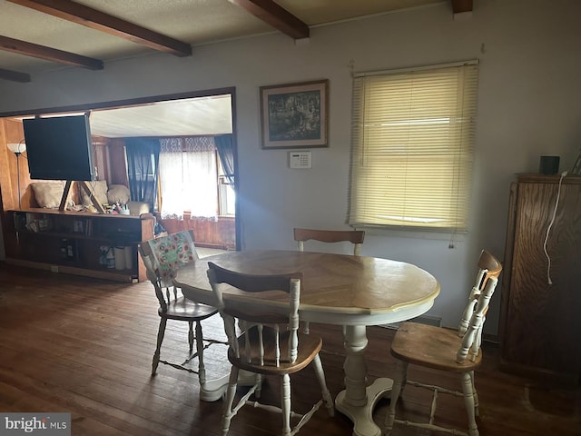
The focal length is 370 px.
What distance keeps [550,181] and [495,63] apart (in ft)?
3.07

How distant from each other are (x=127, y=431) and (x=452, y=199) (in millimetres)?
2527

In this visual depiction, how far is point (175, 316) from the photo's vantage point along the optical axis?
225 centimetres

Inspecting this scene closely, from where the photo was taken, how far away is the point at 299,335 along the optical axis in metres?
1.90

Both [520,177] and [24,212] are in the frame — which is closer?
[520,177]

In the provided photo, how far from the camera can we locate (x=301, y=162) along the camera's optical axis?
10.6ft

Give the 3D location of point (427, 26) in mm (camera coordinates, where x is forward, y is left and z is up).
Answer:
(2709, -998, 1396)

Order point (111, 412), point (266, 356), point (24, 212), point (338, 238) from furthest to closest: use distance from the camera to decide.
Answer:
point (24, 212) > point (338, 238) > point (111, 412) > point (266, 356)

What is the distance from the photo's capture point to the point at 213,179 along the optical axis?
707 cm

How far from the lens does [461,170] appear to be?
270 cm

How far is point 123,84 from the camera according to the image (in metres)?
4.04

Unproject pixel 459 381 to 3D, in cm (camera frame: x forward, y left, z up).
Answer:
(230, -105, -102)

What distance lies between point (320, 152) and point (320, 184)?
28 centimetres

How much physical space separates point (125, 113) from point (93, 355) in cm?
366

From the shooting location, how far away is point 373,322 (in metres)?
1.62

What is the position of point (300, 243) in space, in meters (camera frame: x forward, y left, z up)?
(2.81, -0.08, -0.20)

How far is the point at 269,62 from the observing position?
3.28 m

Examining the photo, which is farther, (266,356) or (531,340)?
(531,340)

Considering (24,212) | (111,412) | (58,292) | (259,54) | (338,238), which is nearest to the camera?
(111,412)

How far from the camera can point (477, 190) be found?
269 centimetres

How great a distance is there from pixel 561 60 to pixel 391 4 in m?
1.18

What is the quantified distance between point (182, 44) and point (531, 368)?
381 centimetres
